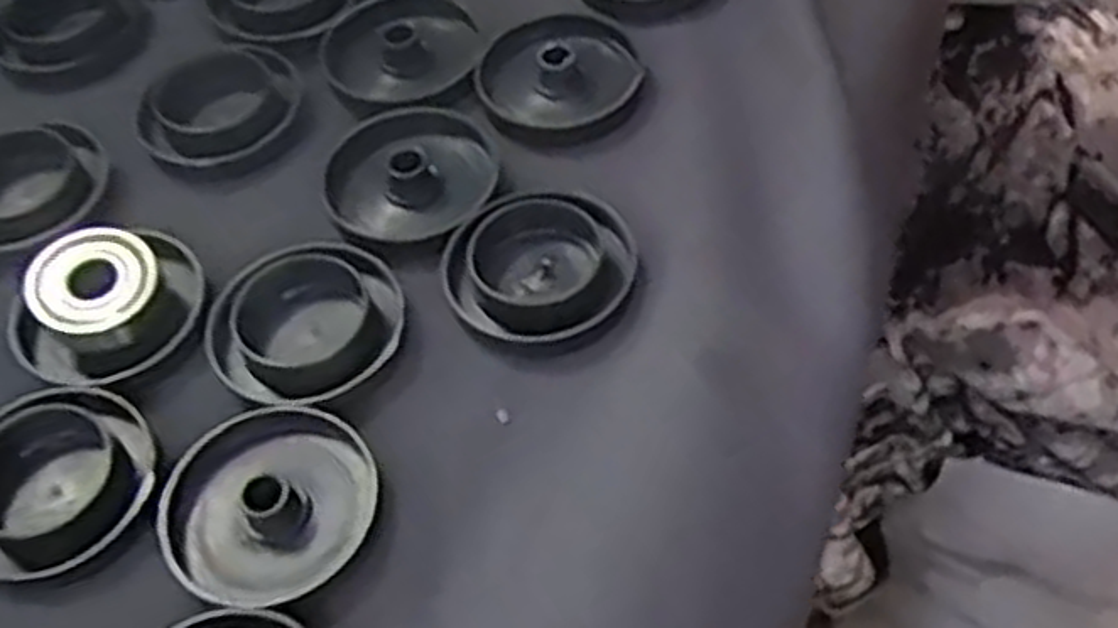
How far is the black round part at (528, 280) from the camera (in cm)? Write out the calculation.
Endpoints: (440, 268), (639, 268)
Actual size ≈ 3.5 cm
Size in the image = 639 − 440 = 199 px
Focal length ≈ 1170 px
Depth = focal length × actual size ÷ size in the image = 1170 × 3.5 ÷ 199 = 20.6 cm
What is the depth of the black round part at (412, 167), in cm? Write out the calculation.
Endpoints: (323, 175), (499, 175)
Actual size ≈ 3.3 cm
Size in the image = 499 − 323 = 176 px
Depth = focal length × actual size ÷ size in the image = 1170 × 3.3 ÷ 176 = 21.9 cm
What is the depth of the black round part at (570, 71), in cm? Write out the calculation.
Endpoints: (473, 79), (644, 79)
Actual size ≈ 3.4 cm
Size in the image = 644 − 473 = 171 px
Depth = focal length × actual size ÷ size in the image = 1170 × 3.4 ÷ 171 = 23.3 cm
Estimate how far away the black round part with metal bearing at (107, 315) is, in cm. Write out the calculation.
Endpoints: (10, 307), (204, 307)
Actual size ≈ 3.4 cm
Size in the image = 204 − 10 = 194 px
Depth = focal length × actual size ÷ size in the image = 1170 × 3.4 ÷ 194 = 20.5 cm
